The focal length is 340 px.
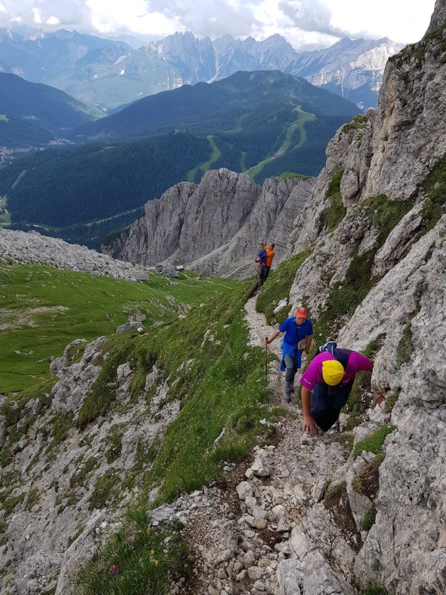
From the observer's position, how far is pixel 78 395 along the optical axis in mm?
40438

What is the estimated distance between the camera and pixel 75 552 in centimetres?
1245

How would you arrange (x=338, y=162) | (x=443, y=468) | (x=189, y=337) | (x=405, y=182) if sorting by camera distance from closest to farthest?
(x=443, y=468)
(x=405, y=182)
(x=189, y=337)
(x=338, y=162)

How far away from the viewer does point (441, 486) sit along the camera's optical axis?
6.98 meters

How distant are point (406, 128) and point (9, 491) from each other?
51841 mm

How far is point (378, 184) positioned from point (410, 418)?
25162 millimetres

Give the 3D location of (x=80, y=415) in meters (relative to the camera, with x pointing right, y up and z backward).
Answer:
(-15.95, -13.22, -37.66)

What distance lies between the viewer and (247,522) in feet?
35.4

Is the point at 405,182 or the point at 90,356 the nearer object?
the point at 405,182

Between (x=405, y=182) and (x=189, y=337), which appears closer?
(x=405, y=182)

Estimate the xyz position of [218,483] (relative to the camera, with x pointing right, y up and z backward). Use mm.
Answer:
(-158, -6758, -12219)

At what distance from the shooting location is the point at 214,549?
998 centimetres

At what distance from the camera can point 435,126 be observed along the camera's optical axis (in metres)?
25.4

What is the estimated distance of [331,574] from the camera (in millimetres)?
8055

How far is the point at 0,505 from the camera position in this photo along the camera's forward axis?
33.7 meters

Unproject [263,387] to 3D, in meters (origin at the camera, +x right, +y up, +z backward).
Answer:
(2.21, -4.94, -18.42)

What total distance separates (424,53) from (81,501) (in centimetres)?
4598

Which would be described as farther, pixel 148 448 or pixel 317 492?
pixel 148 448

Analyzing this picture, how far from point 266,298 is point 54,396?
3031 cm

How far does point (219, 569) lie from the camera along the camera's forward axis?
9.44m

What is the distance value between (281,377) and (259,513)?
29.9 ft

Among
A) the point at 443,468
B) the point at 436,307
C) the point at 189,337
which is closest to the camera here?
the point at 443,468

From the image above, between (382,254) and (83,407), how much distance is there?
34641mm
